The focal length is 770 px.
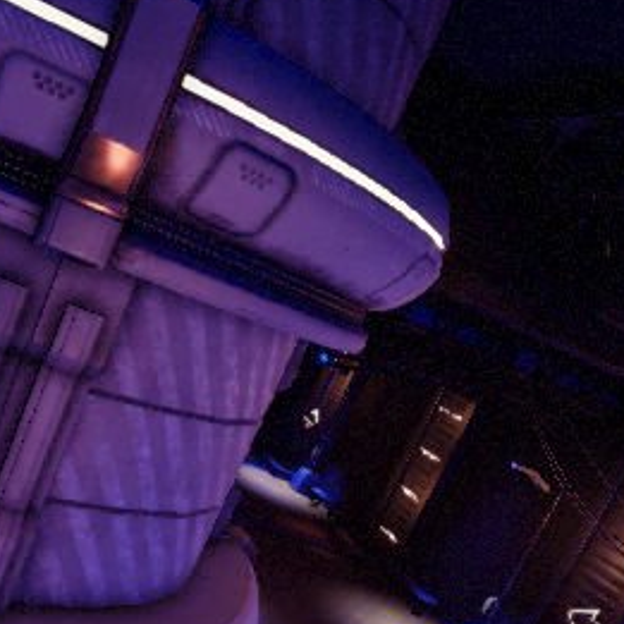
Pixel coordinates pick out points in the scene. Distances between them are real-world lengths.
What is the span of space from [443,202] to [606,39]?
6.07m

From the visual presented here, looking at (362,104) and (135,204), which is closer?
(135,204)

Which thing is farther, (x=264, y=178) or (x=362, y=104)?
(x=362, y=104)

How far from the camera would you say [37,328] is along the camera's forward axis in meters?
5.42

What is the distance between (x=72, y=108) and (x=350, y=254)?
239cm

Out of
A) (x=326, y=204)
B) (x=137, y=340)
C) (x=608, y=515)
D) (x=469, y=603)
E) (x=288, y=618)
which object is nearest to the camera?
(x=326, y=204)

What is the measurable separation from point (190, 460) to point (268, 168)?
2.91m

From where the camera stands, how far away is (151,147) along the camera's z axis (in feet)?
15.5

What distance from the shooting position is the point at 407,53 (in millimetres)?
7383

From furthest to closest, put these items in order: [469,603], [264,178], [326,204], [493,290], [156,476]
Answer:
[469,603] > [493,290] > [156,476] > [326,204] > [264,178]

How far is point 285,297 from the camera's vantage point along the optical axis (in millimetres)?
6169

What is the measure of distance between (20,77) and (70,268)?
4.77 feet

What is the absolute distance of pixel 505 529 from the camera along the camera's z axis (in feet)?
84.5

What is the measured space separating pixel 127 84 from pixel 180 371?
258 cm

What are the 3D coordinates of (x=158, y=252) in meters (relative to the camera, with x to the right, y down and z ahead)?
(-1.08, -0.40, 5.29)

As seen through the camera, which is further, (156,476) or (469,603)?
(469,603)

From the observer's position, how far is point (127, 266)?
5.20m

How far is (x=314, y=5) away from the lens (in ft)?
20.5

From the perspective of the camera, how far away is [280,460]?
124 feet

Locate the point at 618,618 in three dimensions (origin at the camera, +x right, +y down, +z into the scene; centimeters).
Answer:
(757, 787, 2042)

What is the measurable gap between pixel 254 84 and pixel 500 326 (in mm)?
16098

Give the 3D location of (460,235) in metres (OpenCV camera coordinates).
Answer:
(2.69, -1.36, 16.10)

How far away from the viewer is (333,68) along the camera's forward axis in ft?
21.6
